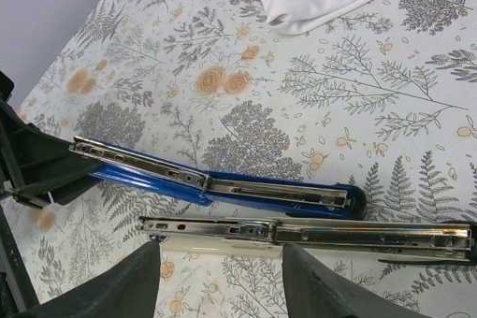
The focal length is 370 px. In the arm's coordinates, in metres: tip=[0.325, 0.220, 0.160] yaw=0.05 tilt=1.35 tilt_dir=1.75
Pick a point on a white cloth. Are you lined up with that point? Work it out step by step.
White cloth: pixel (298, 5)
Spot straight below the gripper: (327, 308)
Gap right in the picture ≈ 0.016 m (measured in the arm's xy plane; from this camera angle, the point appears left of the landing spot)
Gap up in the picture ≈ 0.286 m
Picture right, in the arm's axes = (cos(yaw), sin(yaw)) = (cos(0.05), sin(0.05)) = (0.999, 0.050)
Picture up, in the arm's axes = (-sin(yaw), cos(yaw)) = (-0.050, 0.999)
Move = gap right · picture right + gap up · picture up = 0.016 · (0.999, 0.050) + 0.286 · (-0.050, 0.999) = (0.002, 0.287) m
Goal = tip + move = (0.325, 0.220) + (0.002, 0.287) = (0.327, 0.507) m
Distance to move = √(0.002² + 0.287²) = 0.287 m
Lined up (within 0.02 m)? 0.287 ≥ 0.02, so no
